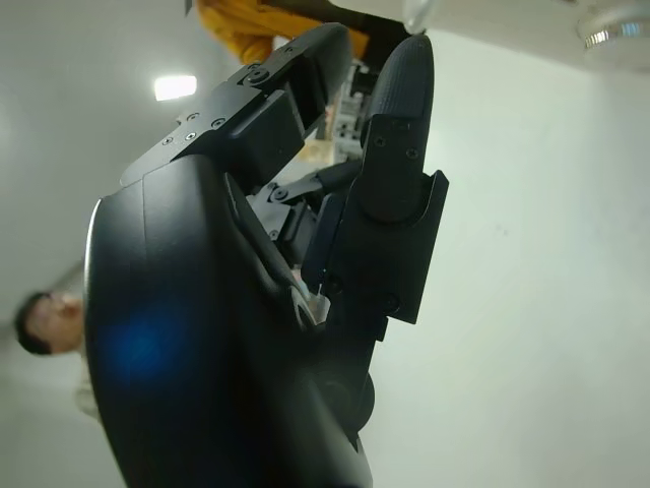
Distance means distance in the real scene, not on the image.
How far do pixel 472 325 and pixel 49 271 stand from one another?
272.2 centimetres

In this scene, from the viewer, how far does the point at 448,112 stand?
35.1cm

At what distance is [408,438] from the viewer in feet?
1.135

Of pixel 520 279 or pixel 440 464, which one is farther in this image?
pixel 440 464

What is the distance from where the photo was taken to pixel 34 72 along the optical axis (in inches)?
66.38

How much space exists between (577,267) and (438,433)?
205 millimetres

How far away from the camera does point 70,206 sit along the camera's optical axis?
2.075 metres

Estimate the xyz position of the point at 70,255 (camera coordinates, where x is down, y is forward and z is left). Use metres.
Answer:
(0.143, 2.168, 1.784)

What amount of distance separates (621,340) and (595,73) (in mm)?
140

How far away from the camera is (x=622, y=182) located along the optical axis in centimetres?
14.1

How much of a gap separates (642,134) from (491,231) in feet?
0.385

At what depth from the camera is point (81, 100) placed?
193.3 centimetres

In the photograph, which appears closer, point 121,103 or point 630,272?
point 630,272

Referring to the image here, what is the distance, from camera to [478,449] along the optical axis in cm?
22.0

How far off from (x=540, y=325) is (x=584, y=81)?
0.144 metres

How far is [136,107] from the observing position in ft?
7.315

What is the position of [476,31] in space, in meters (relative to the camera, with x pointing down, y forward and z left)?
(-0.087, 0.128, -0.068)

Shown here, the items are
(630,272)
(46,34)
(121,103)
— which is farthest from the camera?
(121,103)

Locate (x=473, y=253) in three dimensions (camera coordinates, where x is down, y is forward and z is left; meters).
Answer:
(0.015, 0.262, -0.136)

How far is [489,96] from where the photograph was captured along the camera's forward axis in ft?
0.889

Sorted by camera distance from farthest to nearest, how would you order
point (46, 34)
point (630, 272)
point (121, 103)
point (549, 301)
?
point (121, 103) > point (46, 34) > point (549, 301) > point (630, 272)

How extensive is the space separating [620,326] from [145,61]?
9.144ft
